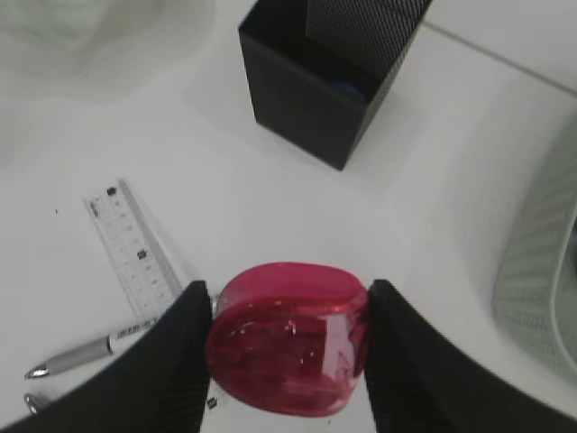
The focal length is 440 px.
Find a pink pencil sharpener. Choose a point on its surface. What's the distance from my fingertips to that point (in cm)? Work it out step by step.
Where the fingertips would meet: at (286, 292), depth ~ 12.1 cm
Pink pencil sharpener: at (289, 336), depth ~ 10.0 cm
Forward = object depth - fingertip depth = 10.0 - 12.1 = -2.1 cm
Right of the fingertips ~ 0.1 cm
Down from the fingertips ~ 0.6 cm
Distance = sqrt(forward**2 + right**2 + down**2) = sqrt((-2.1)**2 + 0.1**2 + 0.6**2) = 2.2 cm
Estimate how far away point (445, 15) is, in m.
0.332
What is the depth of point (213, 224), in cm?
30.0
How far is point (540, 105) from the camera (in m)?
0.317
